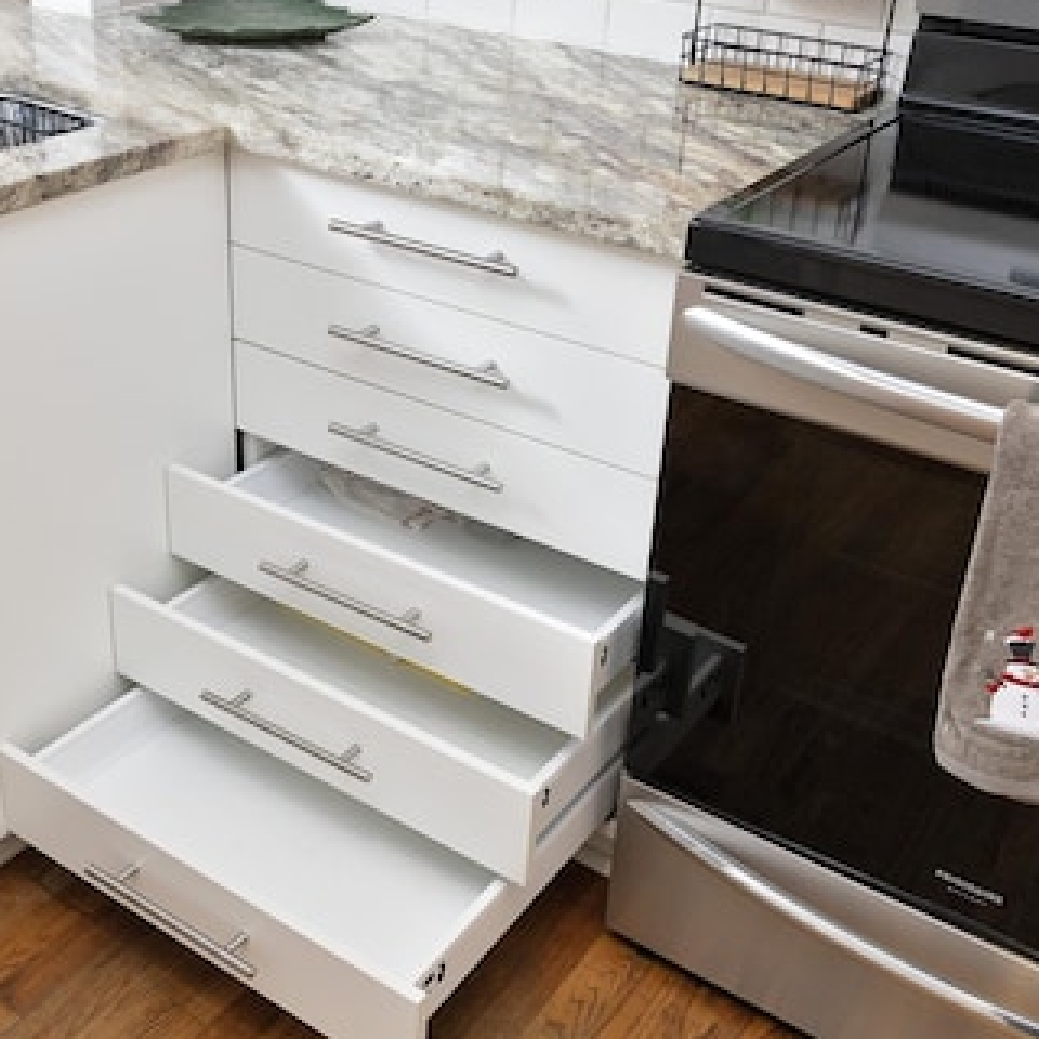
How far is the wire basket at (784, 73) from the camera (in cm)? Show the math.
Edge pixels: (681, 53), (884, 84)
Actual size ≈ 25.3 cm
Size in pixels = sqrt((884 - 681)^2 + (84 - 53)^2) = 205 px
Focal length ≈ 1420 px
Depth = focal length * actual size / size in pixels = 1420 * 25.3 / 205 = 175.2 cm
